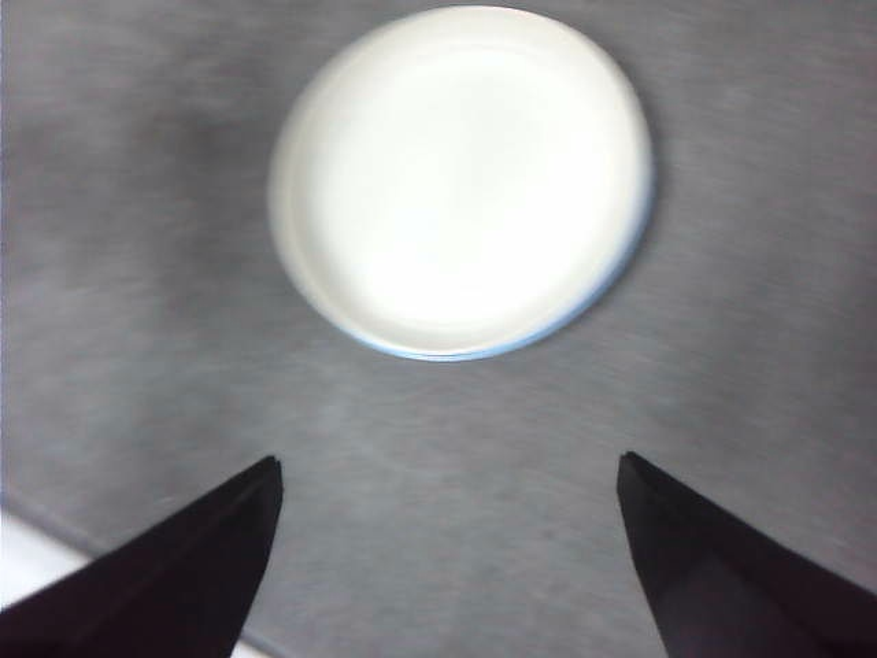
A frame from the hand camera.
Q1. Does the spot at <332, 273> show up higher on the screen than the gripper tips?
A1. yes

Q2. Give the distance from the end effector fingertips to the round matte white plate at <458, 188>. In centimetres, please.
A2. 26.6 centimetres

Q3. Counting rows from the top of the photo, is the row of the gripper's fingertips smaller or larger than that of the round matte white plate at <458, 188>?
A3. larger

